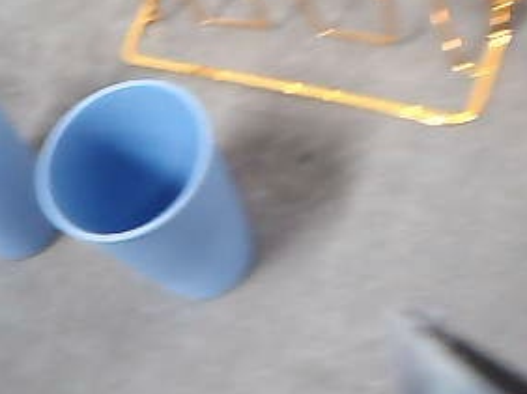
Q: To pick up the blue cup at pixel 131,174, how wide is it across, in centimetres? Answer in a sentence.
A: The true width of the blue cup at pixel 131,174 is 7.7 cm.
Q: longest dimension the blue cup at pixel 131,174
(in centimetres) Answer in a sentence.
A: The longest visible dimension of the blue cup at pixel 131,174 is 10.9 cm.
